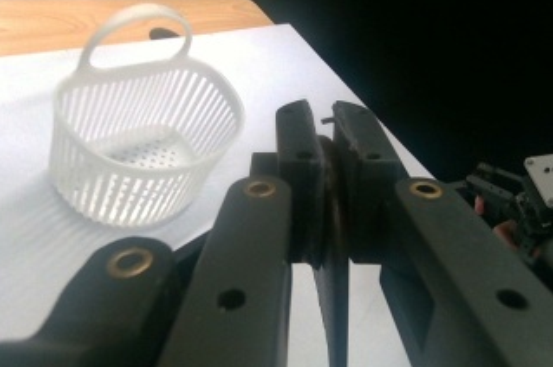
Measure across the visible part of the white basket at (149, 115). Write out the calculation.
Physical size ~ 15.0 cm
Edge pixels: (78, 210), (188, 51)
Size in the image = sqrt((188 - 78)**2 + (210 - 51)**2) = 193 px
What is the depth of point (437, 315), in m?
0.062
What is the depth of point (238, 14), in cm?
63.5
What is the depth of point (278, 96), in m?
0.522
